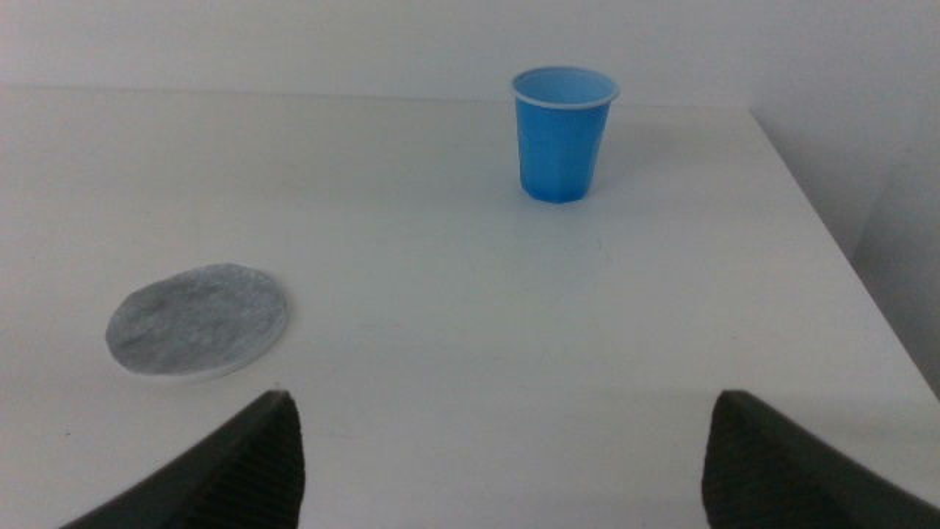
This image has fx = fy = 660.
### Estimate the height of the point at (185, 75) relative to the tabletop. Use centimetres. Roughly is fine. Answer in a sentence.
Its height is 2 cm.

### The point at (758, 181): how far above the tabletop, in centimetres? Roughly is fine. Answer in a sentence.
Its height is 0 cm.

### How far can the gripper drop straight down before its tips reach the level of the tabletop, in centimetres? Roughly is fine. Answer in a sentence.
The drop is 14 cm.

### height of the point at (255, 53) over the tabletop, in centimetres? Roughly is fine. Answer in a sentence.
Its height is 4 cm.

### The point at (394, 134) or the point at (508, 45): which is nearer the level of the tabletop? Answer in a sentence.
It's the point at (394, 134).

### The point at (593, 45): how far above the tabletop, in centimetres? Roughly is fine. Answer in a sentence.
It's 5 cm up.

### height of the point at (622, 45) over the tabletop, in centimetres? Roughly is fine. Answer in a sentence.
Its height is 6 cm.

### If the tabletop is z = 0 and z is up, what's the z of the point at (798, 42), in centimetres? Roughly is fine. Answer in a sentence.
Its height is 6 cm.

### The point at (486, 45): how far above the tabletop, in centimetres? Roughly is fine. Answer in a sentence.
It's 5 cm up.

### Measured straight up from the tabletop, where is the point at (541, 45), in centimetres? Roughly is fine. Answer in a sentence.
Its height is 5 cm.

